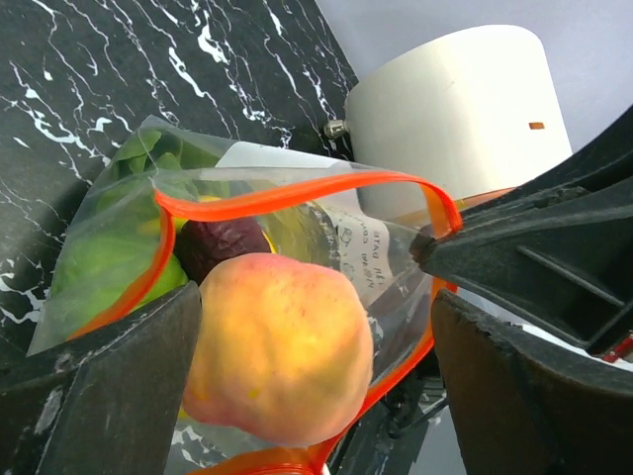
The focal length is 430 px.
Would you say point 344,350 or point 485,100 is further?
point 485,100

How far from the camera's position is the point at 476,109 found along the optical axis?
410mm

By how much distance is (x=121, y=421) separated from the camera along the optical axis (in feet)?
0.302

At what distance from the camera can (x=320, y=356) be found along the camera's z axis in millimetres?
144

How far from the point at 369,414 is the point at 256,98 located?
395mm

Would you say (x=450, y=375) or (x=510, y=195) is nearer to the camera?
(x=450, y=375)

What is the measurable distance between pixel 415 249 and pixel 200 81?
0.339m

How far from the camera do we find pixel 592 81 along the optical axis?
1.808 ft

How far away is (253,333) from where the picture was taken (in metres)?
0.145

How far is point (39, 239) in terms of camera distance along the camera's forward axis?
0.295 m

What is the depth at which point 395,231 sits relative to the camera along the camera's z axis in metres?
0.174

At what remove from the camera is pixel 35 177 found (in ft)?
0.989

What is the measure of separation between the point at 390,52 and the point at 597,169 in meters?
0.543

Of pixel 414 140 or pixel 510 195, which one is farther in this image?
pixel 414 140

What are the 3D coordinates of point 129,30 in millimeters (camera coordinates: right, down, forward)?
(-167, -184, 379)

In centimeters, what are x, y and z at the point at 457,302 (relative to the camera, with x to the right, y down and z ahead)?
(4.0, 1.9, 12.2)

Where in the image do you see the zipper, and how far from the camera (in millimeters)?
(303, 193), 149 millimeters

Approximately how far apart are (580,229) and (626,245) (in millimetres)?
23
